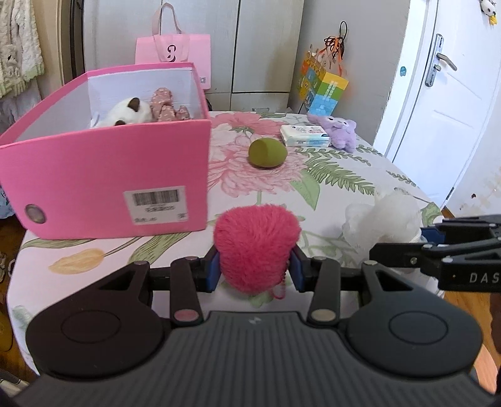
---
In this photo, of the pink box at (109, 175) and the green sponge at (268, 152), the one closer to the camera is the pink box.
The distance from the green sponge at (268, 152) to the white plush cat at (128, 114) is 19.3 cm.
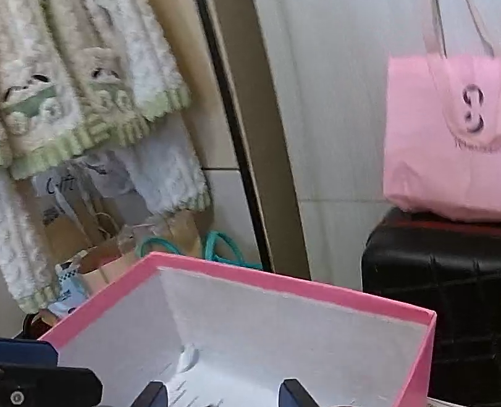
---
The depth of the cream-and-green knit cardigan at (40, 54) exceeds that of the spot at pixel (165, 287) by 49.2 cm.
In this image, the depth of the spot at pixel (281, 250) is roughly 127.0 cm.
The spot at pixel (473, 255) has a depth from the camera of 67.0 cm.
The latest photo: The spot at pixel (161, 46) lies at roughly 99.8 cm from the camera.
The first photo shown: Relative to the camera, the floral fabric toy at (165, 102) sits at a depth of 30.4 cm.
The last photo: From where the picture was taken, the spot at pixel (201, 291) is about 30.9 cm away.
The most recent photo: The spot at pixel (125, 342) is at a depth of 30.4 cm.
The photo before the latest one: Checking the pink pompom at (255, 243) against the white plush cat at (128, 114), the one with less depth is the pink pompom.
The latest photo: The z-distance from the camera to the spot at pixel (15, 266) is 89.9 cm.
